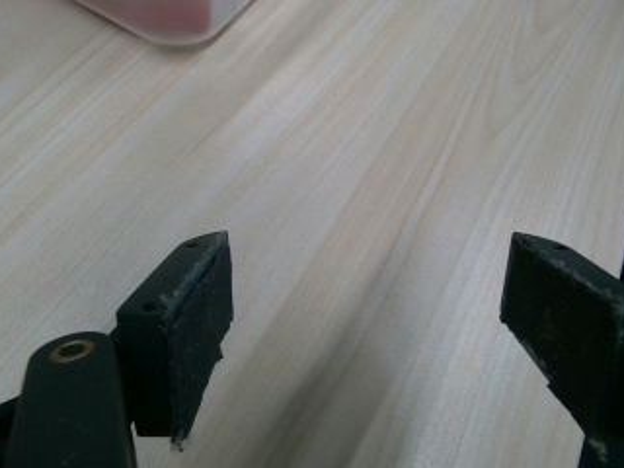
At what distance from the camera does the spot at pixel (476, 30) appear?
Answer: 20.9 cm
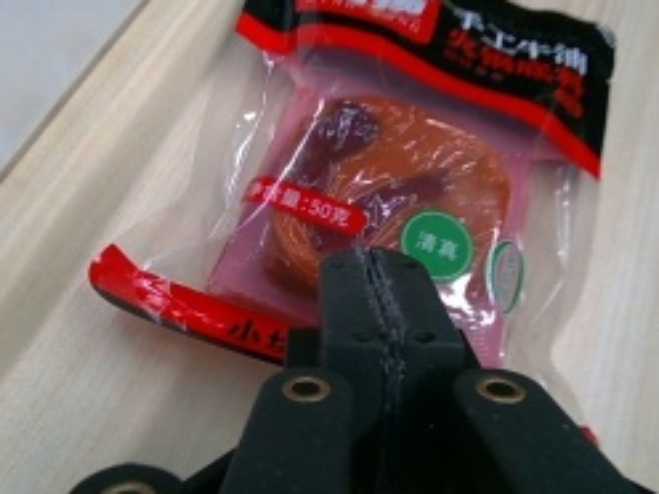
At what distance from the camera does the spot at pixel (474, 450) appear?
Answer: 6.4 cm
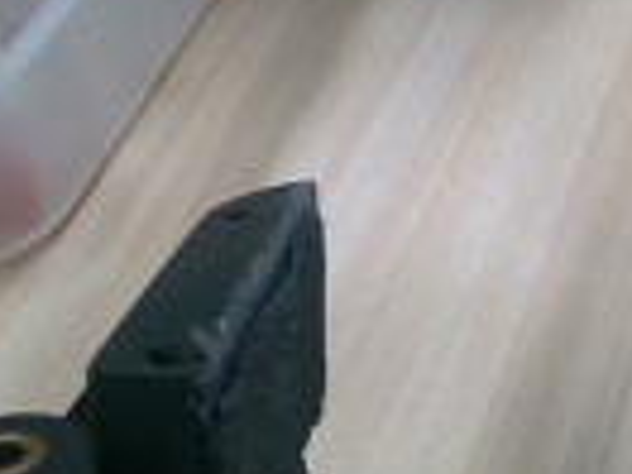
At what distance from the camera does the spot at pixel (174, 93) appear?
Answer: 21.7 cm
